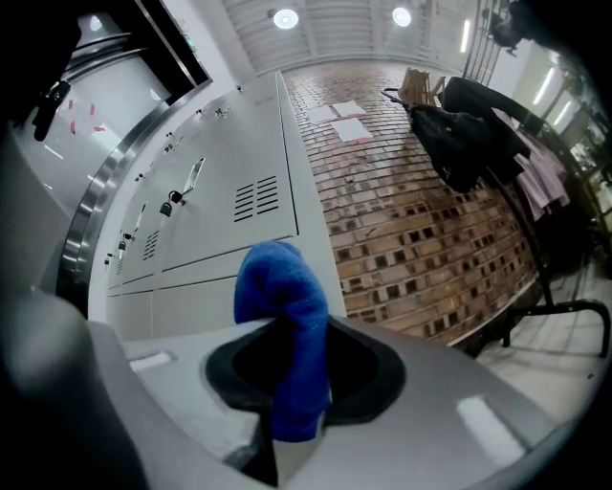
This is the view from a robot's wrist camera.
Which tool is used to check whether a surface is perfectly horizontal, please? A spirit level
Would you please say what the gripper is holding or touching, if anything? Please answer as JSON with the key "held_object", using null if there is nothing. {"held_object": "soft blue fabric item"}
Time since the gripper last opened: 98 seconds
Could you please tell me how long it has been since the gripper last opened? 98 seconds
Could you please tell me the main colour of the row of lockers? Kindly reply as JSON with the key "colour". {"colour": "light grey"}
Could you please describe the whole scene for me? The wide-angle view shows an indoor room with light-coloured metal lockers beside a brick wall that has sheets of paper on it. A black rack with clothes and a dark bag stands on the right, and bright lights shine from the ceiling. In the foreground, the gripper has a soft blue fabric item between its jaws.
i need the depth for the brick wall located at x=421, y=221 roughly 53cm
